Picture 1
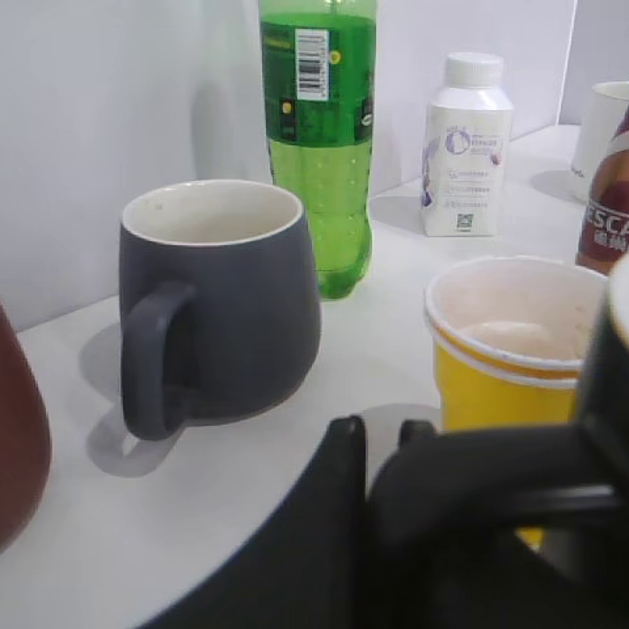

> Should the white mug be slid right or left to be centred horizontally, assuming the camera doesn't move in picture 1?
left
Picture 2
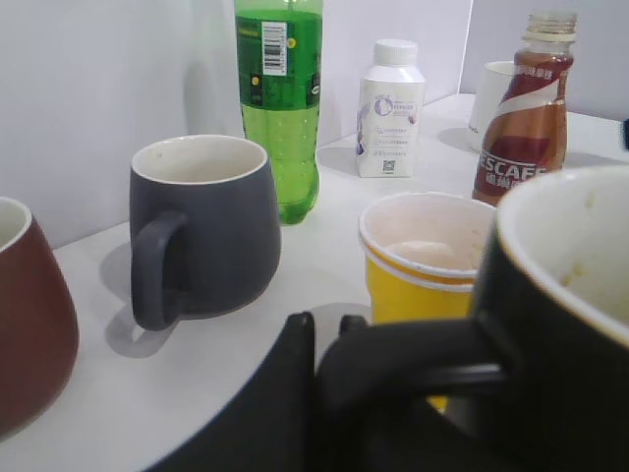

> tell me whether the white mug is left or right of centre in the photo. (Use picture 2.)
right
